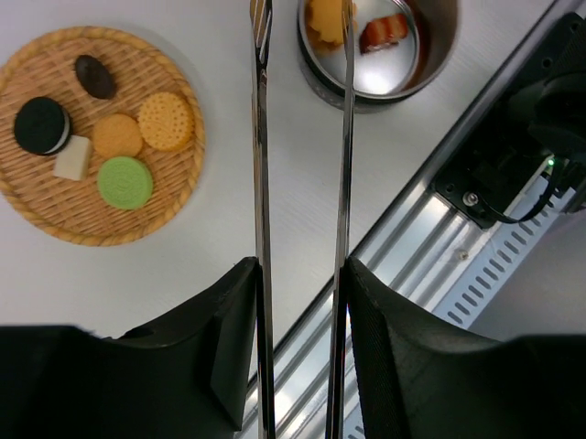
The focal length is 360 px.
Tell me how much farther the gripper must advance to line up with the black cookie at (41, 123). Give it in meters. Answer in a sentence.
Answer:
The remaining forward travel before the fingers are even with the black cookie at (41, 123) is 0.155m.
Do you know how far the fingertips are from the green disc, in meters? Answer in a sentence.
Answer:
The Euclidean distance from the gripper fingertips to the green disc is 0.210m.
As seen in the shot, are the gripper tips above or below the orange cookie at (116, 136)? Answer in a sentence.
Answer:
In the shot, the gripper tips are below the orange cookie at (116, 136).
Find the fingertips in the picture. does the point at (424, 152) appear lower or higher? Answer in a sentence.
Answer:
In the picture, the point at (424, 152) appears higher than the fingertips.
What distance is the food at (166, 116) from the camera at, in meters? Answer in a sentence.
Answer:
Looking through the camera, the food at (166, 116) is about 0.286m away.
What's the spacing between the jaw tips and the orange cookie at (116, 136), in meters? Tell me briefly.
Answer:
Distance from the fingertips to the orange cookie at (116, 136): 0.231m.
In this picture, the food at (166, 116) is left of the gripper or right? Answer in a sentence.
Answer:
To reach the food at (166, 116), the hand has to go left.
